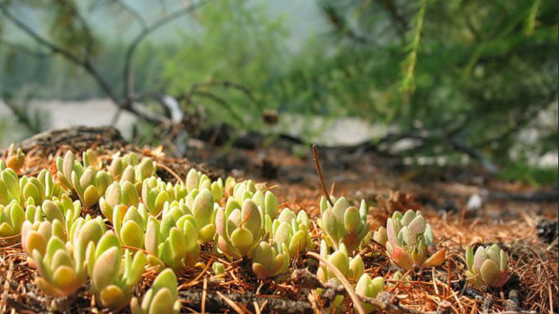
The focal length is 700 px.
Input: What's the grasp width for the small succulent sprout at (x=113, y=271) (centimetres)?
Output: Probably around 2.0 cm.
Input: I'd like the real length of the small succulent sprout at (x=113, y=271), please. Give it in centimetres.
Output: I make the small succulent sprout at (x=113, y=271) about 2.9 cm.
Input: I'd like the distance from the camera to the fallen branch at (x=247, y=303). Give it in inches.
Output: The camera is 11.1 in from the fallen branch at (x=247, y=303).
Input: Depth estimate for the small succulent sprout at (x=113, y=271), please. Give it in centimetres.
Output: I'd estimate 25.4 cm.
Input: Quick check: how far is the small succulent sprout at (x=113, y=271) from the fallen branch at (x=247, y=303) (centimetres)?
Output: Around 5.9 cm, point to point.
